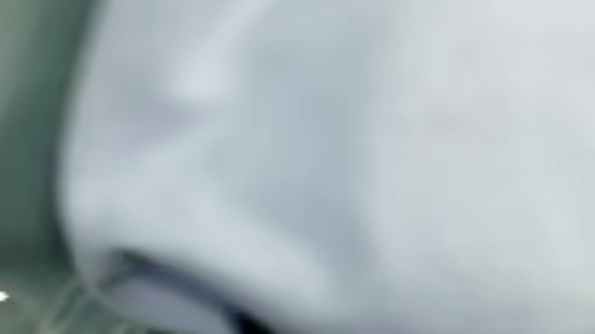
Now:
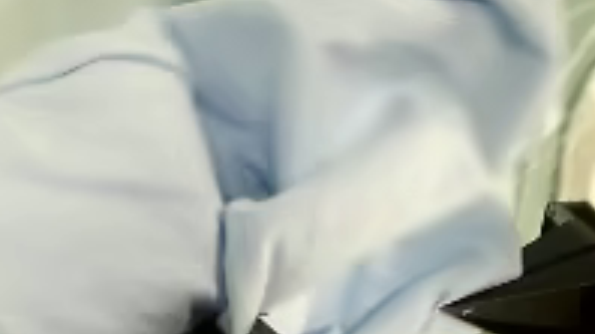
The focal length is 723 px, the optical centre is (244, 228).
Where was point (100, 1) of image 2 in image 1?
out of view
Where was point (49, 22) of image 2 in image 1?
out of view
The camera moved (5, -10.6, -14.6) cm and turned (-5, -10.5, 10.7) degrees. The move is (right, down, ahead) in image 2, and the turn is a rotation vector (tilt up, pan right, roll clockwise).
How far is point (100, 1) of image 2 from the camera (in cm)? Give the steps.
Match in image 1: out of view, so can't triangulate
Depth ≈ 22.6 cm
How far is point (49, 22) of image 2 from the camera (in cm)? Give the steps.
Match in image 1: out of view, so can't triangulate
Depth ≈ 21.6 cm
